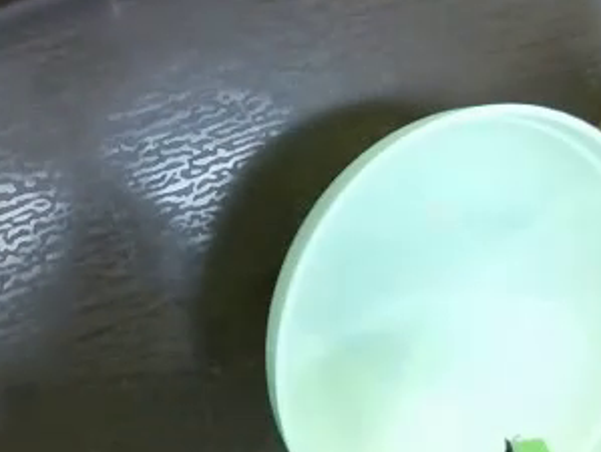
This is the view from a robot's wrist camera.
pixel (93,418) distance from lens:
19.0 cm
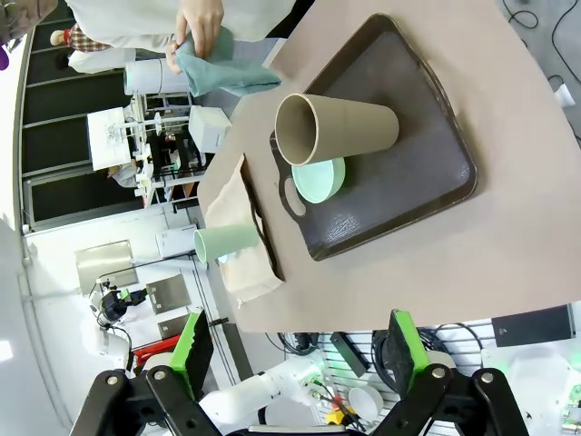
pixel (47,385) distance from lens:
305.0 cm
